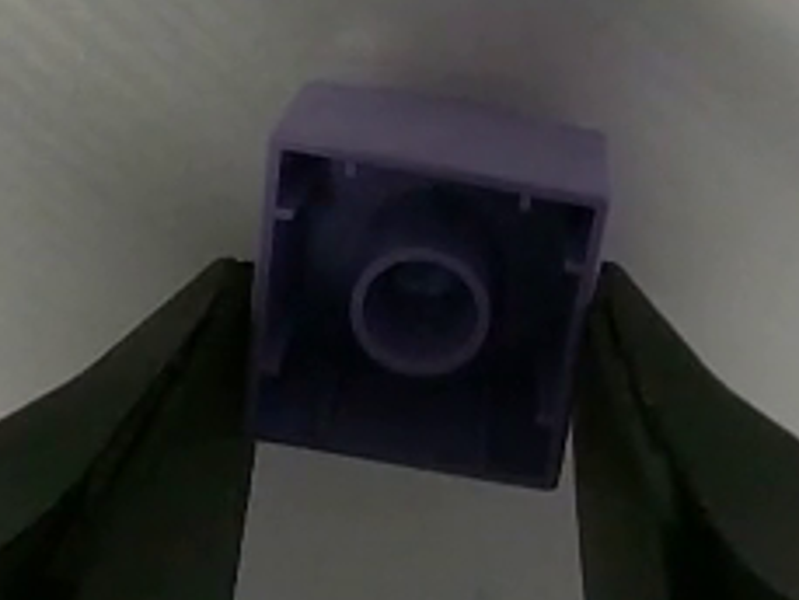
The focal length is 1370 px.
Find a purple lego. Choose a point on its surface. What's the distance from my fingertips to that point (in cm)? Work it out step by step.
Where the fingertips would meet: pixel (417, 295), depth ≈ 14.9 cm
Purple lego: pixel (430, 225), depth ≈ 13.0 cm
Forward = object depth - fingertip depth = 13.0 - 14.9 = -1.9 cm
Right of the fingertips ≈ 0.2 cm
Down from the fingertips ≈ -0.9 cm
Distance = sqrt(forward^2 + right^2 + down^2) = sqrt((-1.9)^2 + 0.2^2 + (-0.9)^2) = 2.1 cm
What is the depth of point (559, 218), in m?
0.135
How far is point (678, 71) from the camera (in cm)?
14.5
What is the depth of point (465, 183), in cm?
12.9
